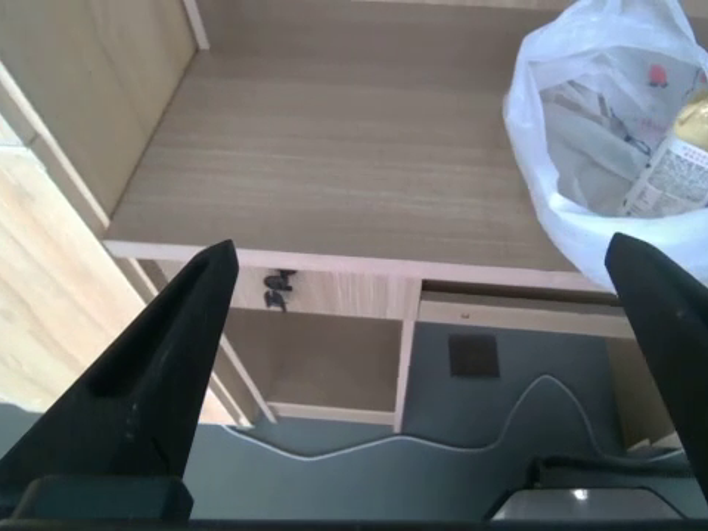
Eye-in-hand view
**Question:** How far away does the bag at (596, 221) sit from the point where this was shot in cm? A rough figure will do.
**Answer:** 35 centimeters

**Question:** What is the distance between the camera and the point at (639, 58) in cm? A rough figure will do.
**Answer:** 51 centimeters

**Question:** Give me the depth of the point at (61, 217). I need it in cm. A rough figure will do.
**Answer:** 45 centimeters

